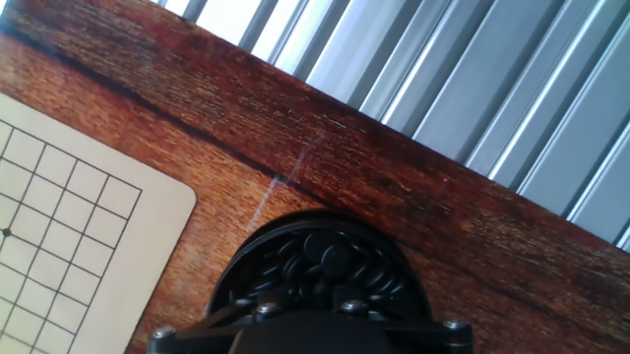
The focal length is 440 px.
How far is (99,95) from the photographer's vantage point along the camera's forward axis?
295 millimetres

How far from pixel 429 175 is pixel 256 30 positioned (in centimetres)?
14.8

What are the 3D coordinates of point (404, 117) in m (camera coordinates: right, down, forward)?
(0.057, -0.037, 0.293)

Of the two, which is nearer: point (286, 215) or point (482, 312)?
point (286, 215)

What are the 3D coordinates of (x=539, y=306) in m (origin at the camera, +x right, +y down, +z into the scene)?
(0.150, 0.091, 0.303)

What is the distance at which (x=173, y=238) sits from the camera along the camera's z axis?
303mm

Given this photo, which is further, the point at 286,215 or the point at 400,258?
the point at 286,215

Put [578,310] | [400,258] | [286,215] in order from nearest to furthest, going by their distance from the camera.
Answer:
1. [400,258]
2. [286,215]
3. [578,310]

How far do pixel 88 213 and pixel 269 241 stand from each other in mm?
140

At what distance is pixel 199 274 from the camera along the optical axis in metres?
0.31

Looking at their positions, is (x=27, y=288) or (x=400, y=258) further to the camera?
(x=27, y=288)

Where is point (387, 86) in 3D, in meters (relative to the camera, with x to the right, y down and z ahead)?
(0.045, -0.057, 0.291)

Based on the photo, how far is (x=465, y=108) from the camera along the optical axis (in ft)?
0.96

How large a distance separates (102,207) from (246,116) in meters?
0.12

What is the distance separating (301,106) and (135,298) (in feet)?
0.57

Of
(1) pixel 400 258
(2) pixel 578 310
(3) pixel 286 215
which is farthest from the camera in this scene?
(2) pixel 578 310

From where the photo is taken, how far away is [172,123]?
0.971 feet

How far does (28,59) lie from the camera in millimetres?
294

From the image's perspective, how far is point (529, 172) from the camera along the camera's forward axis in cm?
29.5

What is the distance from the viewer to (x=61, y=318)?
0.31m

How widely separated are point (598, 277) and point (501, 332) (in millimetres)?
74

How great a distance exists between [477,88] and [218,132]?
17.3cm

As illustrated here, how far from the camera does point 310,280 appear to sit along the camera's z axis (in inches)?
10.23
